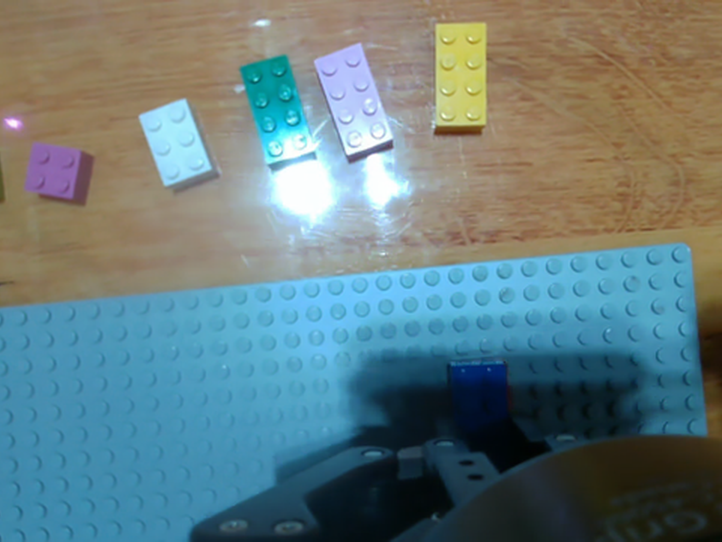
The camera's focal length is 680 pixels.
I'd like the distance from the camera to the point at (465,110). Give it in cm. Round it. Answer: 22 centimetres
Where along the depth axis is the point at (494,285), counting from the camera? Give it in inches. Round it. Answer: 9 inches
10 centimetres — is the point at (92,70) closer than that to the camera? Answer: no
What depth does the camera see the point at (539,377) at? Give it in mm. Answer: 222 millimetres
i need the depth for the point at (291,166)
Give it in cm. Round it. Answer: 23 centimetres
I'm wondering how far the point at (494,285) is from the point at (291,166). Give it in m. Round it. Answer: 0.08 metres
